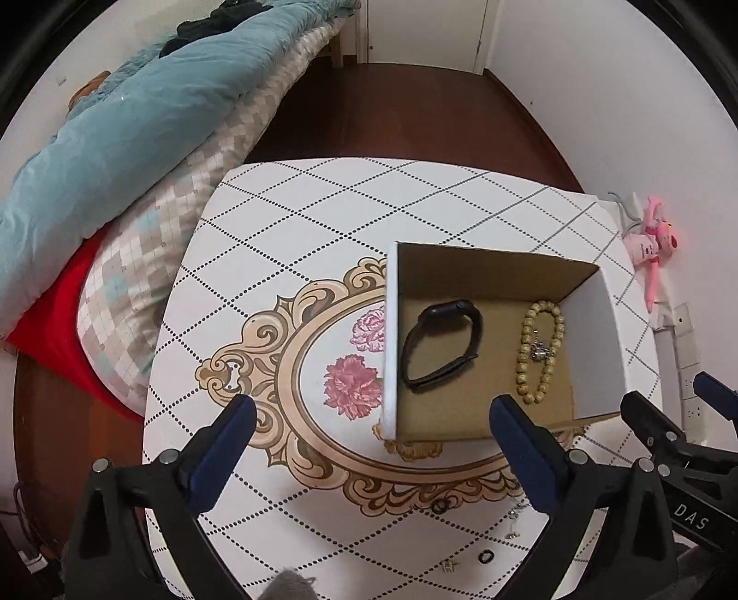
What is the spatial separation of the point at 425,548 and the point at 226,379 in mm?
207

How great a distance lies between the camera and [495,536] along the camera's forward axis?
0.157 meters

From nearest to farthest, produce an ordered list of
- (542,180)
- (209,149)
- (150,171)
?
(150,171), (209,149), (542,180)

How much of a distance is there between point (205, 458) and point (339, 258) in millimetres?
206

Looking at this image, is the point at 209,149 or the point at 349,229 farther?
the point at 209,149

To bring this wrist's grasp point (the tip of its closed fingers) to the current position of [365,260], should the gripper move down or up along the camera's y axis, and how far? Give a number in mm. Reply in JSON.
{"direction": "up", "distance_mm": 82}

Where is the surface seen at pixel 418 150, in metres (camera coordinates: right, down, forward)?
(0.183, -0.640, 0.973)

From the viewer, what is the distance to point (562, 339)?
8.44 inches

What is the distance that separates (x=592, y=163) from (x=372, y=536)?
1.252 metres

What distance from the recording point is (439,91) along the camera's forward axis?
123.3 centimetres

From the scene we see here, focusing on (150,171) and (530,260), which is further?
(150,171)

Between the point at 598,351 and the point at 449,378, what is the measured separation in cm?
12.8

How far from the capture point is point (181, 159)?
28.3 centimetres

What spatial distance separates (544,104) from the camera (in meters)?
0.914

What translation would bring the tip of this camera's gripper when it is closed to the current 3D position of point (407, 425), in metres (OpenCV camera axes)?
(0.027, 0.047, 0.064)

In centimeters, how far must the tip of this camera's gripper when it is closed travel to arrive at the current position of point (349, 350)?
8.9

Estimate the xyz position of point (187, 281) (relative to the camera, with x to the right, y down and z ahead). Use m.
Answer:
(-0.185, -0.032, 0.240)

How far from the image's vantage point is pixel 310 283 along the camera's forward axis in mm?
239

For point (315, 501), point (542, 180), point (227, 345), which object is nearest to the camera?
point (315, 501)

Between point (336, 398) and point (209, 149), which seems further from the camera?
point (209, 149)

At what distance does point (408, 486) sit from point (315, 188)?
11.67 inches

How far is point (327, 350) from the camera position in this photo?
0.713 ft

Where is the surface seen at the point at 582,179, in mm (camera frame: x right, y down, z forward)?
(847, -537, 808)

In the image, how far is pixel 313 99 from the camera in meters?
1.155

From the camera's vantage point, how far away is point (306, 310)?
0.754ft

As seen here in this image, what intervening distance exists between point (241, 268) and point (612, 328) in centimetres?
32.2

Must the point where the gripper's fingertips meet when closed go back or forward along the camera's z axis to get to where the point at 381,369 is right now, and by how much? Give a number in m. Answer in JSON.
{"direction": "forward", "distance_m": 0.081}
